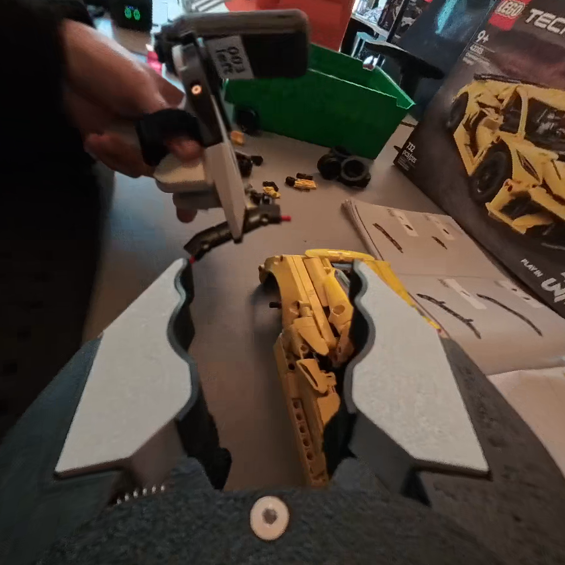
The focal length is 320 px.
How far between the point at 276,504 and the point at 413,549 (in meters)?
0.021

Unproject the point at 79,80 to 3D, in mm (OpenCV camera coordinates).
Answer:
(-145, -143, 232)

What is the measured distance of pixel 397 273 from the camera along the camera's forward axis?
1.188 feet

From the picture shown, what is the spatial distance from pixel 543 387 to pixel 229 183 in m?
0.316

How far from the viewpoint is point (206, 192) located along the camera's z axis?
26.1 cm

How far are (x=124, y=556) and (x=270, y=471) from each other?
0.162 m

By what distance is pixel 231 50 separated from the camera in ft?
0.883

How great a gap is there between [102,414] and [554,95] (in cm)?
55.9

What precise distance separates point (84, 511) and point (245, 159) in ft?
1.388

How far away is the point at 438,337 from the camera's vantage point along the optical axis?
9.1 centimetres

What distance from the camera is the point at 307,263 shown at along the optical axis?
25.5cm

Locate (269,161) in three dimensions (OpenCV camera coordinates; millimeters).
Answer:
(-20, -173, 473)

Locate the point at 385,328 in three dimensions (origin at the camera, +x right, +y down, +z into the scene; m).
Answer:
(0.030, 0.014, 0.094)

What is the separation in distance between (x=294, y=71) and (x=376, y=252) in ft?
0.661

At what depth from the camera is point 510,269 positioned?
0.462m

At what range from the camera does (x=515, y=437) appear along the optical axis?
0.213ft

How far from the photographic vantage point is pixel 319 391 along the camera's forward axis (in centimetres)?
18.7

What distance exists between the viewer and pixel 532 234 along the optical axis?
42.9 centimetres
